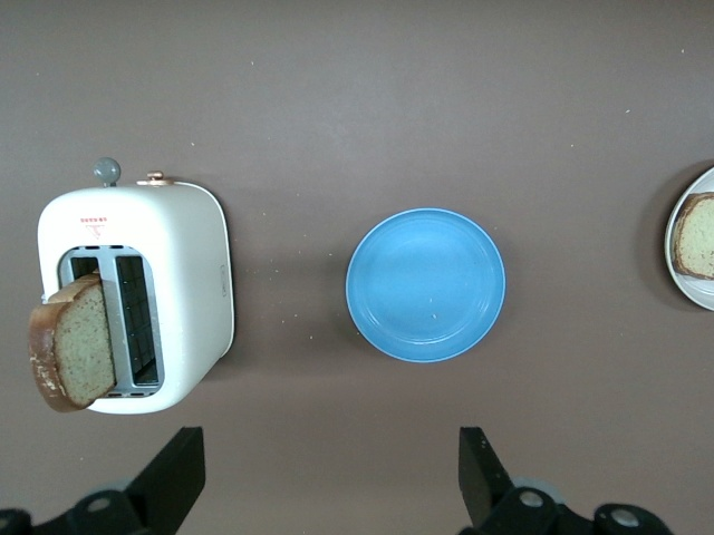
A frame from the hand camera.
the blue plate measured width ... 7.8 inches
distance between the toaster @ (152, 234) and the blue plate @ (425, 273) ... 12.5 inches
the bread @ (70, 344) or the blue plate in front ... the bread
